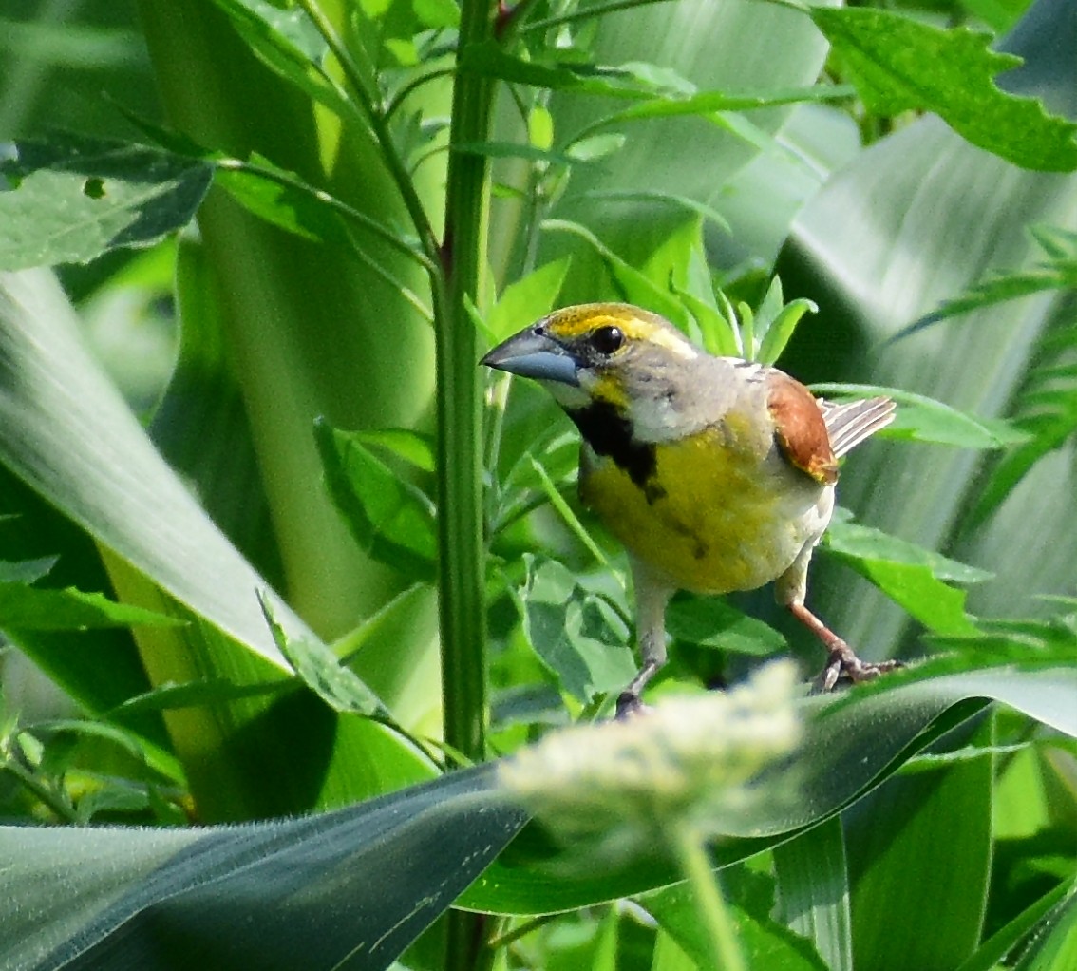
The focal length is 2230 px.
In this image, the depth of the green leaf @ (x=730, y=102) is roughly 447 millimetres.
